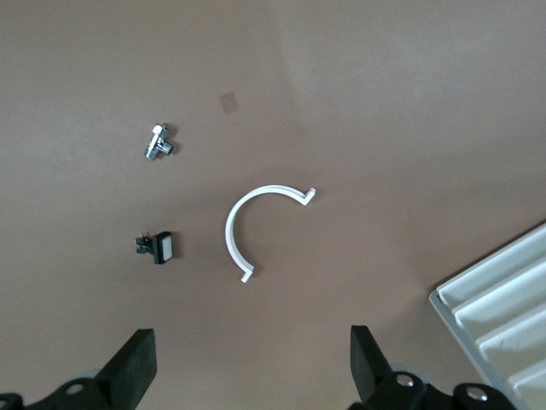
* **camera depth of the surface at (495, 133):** 49.5cm
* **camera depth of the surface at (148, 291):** 61.0cm
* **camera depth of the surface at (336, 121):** 51.2cm
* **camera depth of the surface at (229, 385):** 64.5cm
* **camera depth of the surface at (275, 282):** 58.4cm
